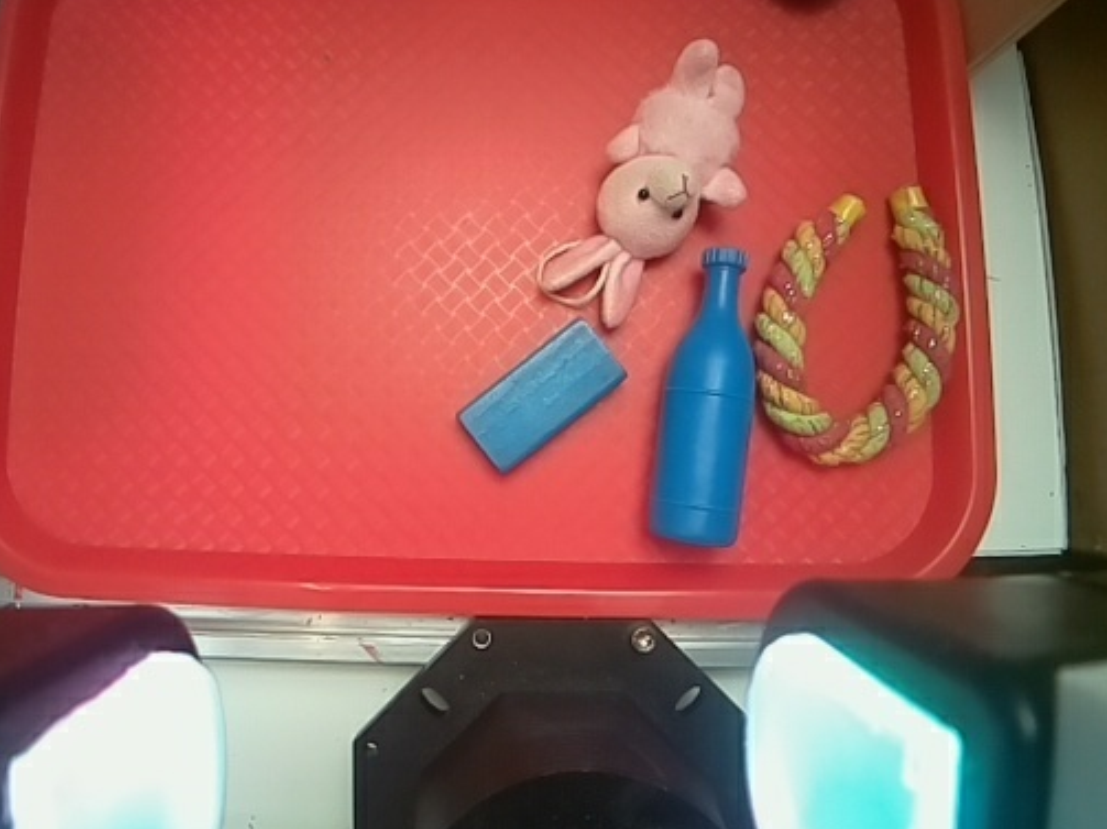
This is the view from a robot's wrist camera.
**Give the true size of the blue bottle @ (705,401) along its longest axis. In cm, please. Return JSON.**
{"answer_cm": 11.1}

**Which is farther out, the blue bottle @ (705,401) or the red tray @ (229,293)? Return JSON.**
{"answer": "red tray"}

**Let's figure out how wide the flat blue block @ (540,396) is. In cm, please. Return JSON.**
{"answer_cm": 3.0}

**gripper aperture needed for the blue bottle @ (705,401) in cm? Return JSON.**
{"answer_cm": 3.2}

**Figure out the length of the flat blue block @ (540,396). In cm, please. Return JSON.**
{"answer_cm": 6.3}

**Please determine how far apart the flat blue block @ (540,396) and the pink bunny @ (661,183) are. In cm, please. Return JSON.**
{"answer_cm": 9.2}

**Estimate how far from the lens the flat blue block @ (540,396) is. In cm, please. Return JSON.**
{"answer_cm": 27.9}

